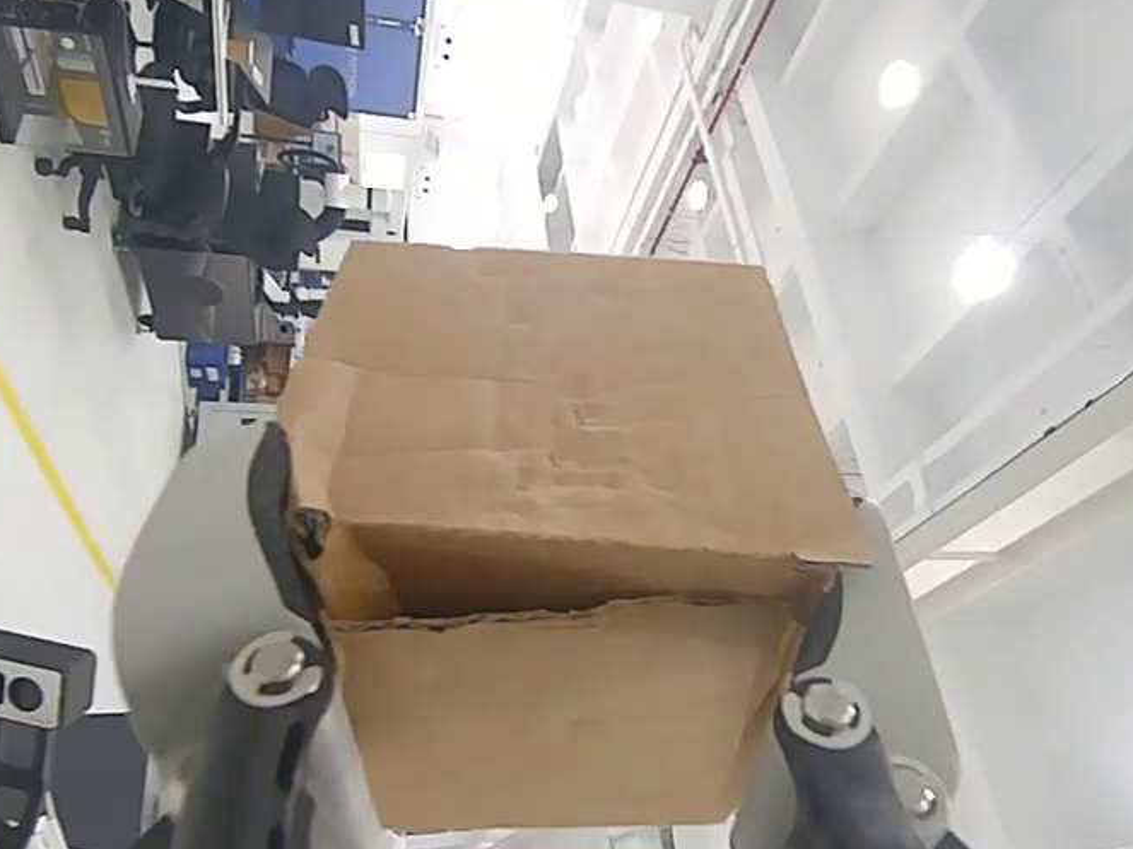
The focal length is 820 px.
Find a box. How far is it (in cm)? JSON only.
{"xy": [573, 518], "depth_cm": 10.2}
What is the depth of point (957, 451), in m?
6.75
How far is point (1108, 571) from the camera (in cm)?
592.8
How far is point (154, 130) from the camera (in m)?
3.37
